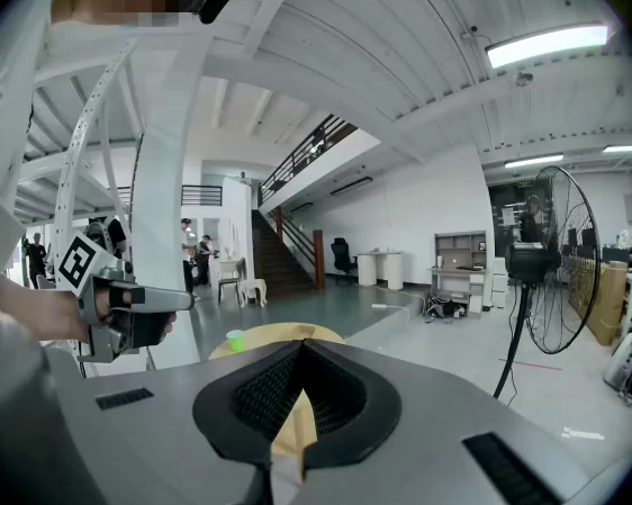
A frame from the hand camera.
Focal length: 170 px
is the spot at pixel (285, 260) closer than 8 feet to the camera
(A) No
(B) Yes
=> A
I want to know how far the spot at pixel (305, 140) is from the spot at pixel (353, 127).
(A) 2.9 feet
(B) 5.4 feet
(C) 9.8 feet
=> B
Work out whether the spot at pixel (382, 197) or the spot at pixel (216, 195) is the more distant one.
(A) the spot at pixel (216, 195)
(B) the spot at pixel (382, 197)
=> A
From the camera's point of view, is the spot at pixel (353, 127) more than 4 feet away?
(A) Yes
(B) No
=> A
